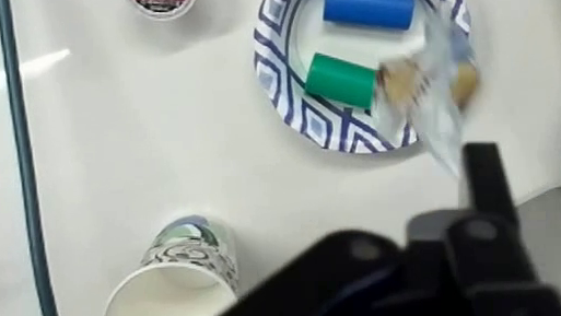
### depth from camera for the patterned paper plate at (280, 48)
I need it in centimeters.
56 cm.

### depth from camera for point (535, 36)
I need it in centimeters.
57 cm.

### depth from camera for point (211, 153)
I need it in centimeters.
61 cm.

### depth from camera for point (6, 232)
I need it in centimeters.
63 cm.

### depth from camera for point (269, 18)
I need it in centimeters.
54 cm.

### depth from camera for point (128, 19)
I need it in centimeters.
58 cm.

